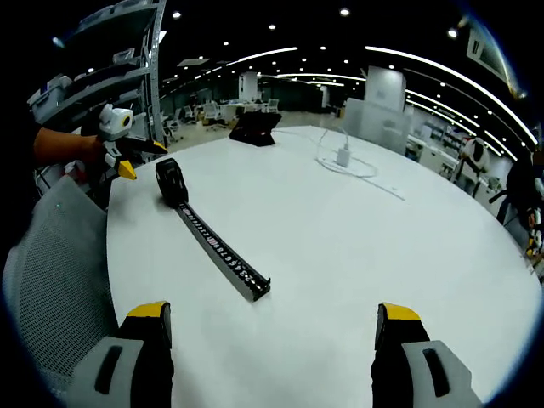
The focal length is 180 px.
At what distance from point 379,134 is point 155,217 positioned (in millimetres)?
1236

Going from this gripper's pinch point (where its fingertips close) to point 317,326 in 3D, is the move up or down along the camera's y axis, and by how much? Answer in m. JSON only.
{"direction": "down", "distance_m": 0.050}

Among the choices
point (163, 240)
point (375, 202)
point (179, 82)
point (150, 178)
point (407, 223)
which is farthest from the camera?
point (179, 82)

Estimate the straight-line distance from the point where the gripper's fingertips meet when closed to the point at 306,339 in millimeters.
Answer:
67

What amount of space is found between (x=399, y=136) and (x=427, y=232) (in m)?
0.92

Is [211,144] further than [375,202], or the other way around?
[211,144]

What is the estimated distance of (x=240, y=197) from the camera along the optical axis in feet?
1.08

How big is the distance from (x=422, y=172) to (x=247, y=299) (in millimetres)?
757

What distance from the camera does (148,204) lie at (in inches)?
12.23

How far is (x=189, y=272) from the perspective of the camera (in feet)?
0.65

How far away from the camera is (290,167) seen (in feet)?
1.45

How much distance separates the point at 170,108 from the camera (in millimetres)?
4104

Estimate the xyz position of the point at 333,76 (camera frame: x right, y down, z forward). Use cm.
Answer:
(184.2, -432.6, 410.7)

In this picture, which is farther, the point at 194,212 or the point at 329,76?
the point at 329,76

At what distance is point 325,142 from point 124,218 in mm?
699

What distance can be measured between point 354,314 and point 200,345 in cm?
16.3

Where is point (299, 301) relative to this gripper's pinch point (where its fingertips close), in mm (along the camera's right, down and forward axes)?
(23, 30, 52)

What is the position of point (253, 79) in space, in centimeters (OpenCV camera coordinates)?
(-62.0, -414.4, 430.5)

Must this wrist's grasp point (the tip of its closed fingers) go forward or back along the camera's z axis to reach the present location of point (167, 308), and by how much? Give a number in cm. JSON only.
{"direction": "back", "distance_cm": 2.7}

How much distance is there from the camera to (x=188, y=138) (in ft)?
10.13

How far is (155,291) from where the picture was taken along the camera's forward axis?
17.1 centimetres

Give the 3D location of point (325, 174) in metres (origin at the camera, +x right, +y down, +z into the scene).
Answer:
(0.126, -0.100, 0.418)

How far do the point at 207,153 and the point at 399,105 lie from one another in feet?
16.01

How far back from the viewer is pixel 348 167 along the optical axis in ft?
1.51

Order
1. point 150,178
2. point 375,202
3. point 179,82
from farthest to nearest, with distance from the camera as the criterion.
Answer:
1. point 179,82
2. point 150,178
3. point 375,202

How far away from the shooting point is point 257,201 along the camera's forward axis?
320mm

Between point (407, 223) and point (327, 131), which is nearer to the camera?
point (407, 223)
